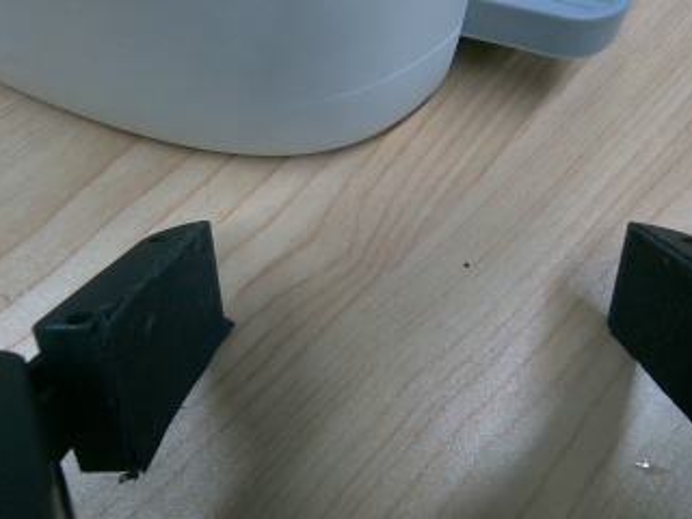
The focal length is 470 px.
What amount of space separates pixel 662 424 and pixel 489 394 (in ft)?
0.113

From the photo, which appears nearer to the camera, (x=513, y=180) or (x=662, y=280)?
(x=662, y=280)

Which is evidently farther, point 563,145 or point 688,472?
point 563,145

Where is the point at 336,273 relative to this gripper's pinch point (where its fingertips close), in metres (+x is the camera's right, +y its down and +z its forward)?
(-0.022, -0.003, -0.007)

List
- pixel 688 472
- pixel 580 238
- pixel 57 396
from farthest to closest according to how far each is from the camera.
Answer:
pixel 580 238 → pixel 688 472 → pixel 57 396

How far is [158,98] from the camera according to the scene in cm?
10.3

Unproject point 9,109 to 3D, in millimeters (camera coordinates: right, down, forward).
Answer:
(-87, -39, 128)

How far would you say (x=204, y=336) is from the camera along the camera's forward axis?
0.084m

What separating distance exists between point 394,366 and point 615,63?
0.346ft

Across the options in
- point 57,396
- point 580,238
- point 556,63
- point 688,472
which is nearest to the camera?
point 57,396

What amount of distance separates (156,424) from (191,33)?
0.066 meters

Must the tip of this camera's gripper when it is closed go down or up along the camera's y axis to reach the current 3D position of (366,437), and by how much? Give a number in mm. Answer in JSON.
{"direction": "down", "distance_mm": 28}

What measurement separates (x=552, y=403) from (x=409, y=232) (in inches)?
1.85

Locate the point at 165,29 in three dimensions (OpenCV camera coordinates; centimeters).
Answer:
(-3.2, -4.1, 8.5)

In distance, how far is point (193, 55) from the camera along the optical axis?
8.9 centimetres

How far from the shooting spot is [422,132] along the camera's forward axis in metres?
0.119

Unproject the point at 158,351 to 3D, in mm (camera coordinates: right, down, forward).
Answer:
(-27, 14, 71)

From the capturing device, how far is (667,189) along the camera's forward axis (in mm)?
108

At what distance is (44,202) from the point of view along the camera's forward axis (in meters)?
0.116

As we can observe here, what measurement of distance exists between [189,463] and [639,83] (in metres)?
0.144

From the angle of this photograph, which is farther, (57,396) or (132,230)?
(132,230)

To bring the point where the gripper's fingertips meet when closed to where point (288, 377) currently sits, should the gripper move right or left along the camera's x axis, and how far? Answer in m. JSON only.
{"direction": "left", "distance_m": 0.031}

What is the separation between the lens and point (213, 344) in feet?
0.304

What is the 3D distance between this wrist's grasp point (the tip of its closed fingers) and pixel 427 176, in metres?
0.027

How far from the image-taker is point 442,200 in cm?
11.0

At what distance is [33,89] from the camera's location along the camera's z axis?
120 millimetres
